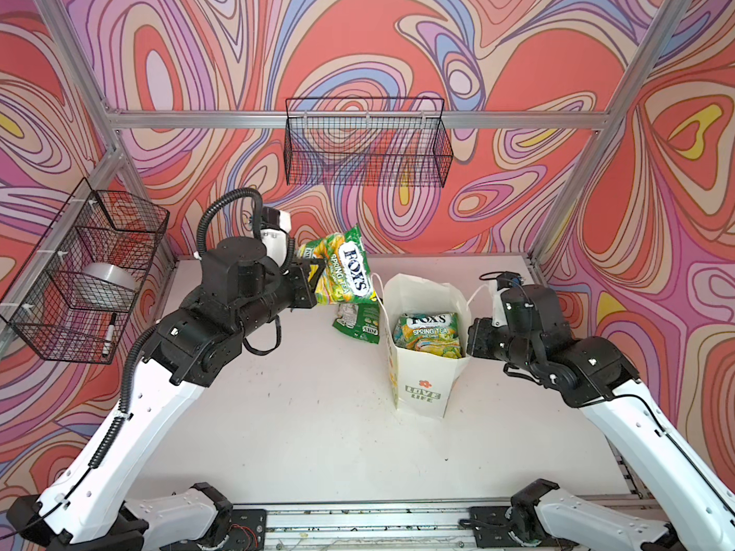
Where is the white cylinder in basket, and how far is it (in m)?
(102, 279), 0.702 m
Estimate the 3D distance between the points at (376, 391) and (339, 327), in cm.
20.4
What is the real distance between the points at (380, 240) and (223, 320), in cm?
87.3
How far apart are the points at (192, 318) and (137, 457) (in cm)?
15.4
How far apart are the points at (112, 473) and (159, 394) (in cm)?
8.3
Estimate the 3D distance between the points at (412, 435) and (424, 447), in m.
0.036
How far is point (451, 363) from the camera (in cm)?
70.2
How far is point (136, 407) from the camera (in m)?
0.396
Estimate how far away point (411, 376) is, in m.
0.786
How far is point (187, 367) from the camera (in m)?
0.401
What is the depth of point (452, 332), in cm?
80.6
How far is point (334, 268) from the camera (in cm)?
62.5
